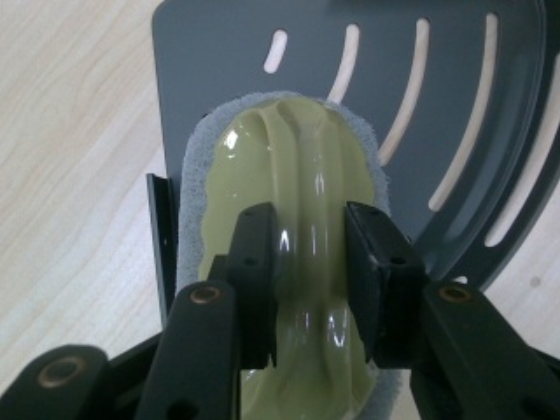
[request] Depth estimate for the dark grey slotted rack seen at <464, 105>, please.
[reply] Around 218 millimeters.
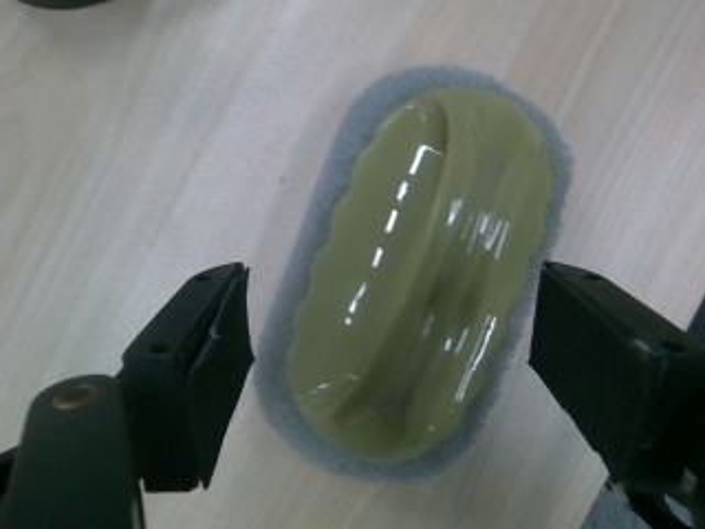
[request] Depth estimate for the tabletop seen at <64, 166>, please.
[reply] Around 164 millimeters.
